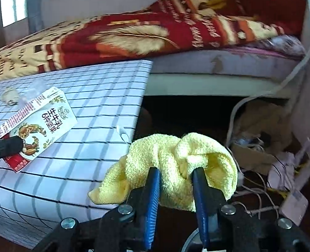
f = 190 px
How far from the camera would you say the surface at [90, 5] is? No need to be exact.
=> 1741 mm
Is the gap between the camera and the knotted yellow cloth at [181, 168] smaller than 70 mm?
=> no
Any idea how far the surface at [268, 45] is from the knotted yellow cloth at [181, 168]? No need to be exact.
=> 748 mm
